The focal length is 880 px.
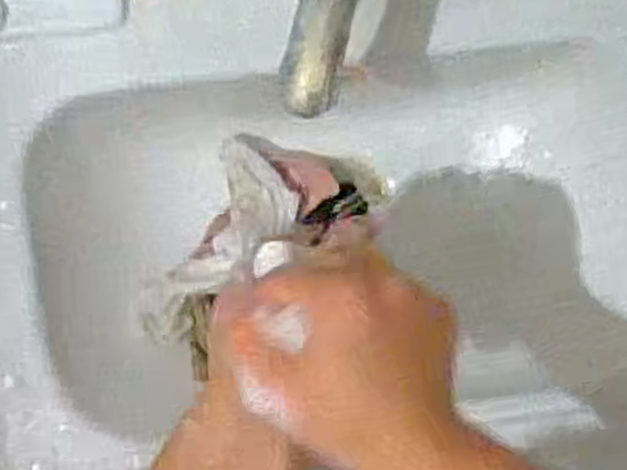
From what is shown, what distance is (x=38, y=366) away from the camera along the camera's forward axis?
0.529 metres

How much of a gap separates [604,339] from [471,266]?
10.3 centimetres

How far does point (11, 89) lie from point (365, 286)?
279 mm

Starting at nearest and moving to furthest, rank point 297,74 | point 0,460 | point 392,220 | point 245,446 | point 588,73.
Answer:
1. point 245,446
2. point 297,74
3. point 0,460
4. point 588,73
5. point 392,220

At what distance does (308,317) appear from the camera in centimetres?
35.2

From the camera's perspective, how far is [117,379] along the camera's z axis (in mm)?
548

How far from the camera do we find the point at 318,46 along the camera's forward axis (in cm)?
41.7

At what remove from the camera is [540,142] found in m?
0.600

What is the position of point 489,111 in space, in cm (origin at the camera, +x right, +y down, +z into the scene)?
(12.1, -8.5, 61.0)

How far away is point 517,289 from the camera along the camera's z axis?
61.0cm

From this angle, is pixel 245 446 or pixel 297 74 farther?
pixel 297 74

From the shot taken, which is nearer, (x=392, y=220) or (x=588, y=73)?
(x=588, y=73)

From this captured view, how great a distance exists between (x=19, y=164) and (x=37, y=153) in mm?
12

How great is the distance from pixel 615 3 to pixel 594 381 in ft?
0.795

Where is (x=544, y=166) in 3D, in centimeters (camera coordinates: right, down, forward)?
(15.8, -4.6, 60.1)

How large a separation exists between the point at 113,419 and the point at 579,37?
0.384 meters

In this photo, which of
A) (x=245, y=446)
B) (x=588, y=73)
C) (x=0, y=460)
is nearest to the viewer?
(x=245, y=446)

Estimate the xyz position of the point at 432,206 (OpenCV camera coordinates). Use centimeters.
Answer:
(8.5, -2.0, 62.9)

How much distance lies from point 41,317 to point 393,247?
248mm

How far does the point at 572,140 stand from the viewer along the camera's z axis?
58.9 cm

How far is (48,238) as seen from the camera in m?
0.534

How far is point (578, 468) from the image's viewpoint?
1.816 ft
